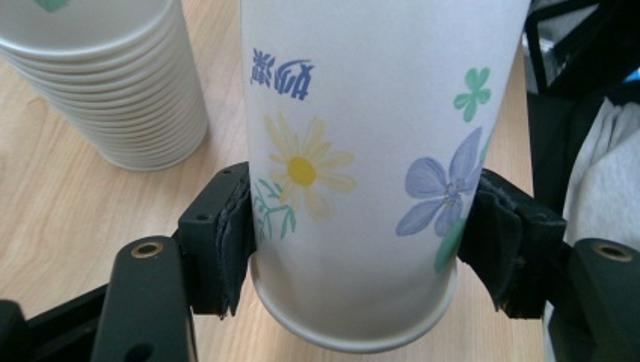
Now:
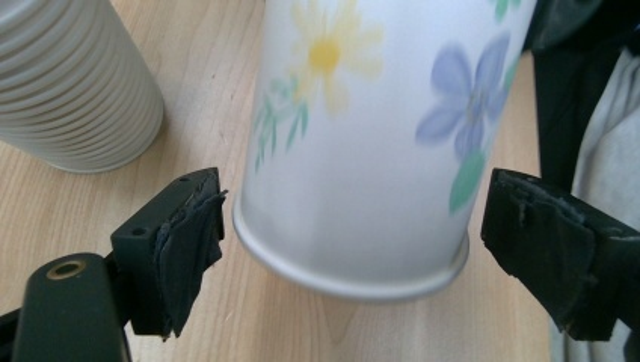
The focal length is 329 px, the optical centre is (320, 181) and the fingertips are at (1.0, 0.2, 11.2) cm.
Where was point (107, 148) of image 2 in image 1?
[162, 149]
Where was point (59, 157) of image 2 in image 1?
[122, 153]
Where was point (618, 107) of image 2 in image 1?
[601, 146]
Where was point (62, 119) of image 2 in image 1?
[134, 120]
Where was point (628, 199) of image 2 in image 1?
[611, 223]
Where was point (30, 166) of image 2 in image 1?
[93, 162]
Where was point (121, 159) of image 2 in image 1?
[170, 160]
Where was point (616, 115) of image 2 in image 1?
[600, 152]
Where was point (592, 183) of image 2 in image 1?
[580, 208]
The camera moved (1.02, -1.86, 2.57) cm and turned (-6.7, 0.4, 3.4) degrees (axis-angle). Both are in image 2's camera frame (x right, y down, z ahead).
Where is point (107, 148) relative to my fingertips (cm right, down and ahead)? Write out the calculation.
Match in image 1: (162, 149)
Lens distortion: small
Without the rotation = (162, 149) rotated by (6.7, -0.4, -3.4) degrees = (154, 119)
Disparity in x = 154 − 107 = 47 px
Pixels from centre = 154 − 320 = -166 px
Depth = (focal length × move right − pixels from centre × move ahead) ÷ disparity = (329 × 1.02 − (-166) × 2.57) ÷ 47 = (335.58 − (-426.62)) ÷ 47 = 762.2 ÷ 47 = 16.2 cm
Right of the camera = (x − centre x) × depth ÷ focal length = (107 − 320) × 16.2 ÷ 329 = -10.5 cm
Down from the camera = (y − centre y) × depth ÷ focal length = (148 − 181) × 16.2 ÷ 329 = -1.6 cm
Offset = (right, down, depth) − fingertips = (-10.5, -1.6, 16.2) − (1.0, 0.2, 11.2) = (-11.5, -1.8, 5.0) cm
Between the fingers? no
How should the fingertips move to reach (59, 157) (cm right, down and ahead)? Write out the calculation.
Match in image 1: (122, 153)
Lens distortion: small
Without the rotation = (122, 153) rotated by (6.7, -0.4, -3.4) degrees = (113, 126)
Disparity in x = 113 − 59 = 54 px
Pixels from centre = 113 − 320 = -207 px
Depth = (focal length × move right − pixels from centre × move ahead) ÷ disparity = (329 × 1.02 − (-207) × 2.57) ÷ 54 = (335.58 − (-531.99)) ÷ 54 = 867.57 ÷ 54 = 16.1 cm
Right of the camera = (x − centre x) × depth ÷ focal length = (59 − 320) × 16.1 ÷ 329 = -12.8 cm
Down from the camera = (y − centre y) × depth ÷ focal length = (157 − 181) × 16.1 ÷ 329 = -1.2 cm
Offset = (right, down, depth) − fingertips = (-12.8, -1.2, 16.1) − (1.0, 0.2, 11.2) = (-13.8, -1.4, 4.9) cm
Between the fingers? no
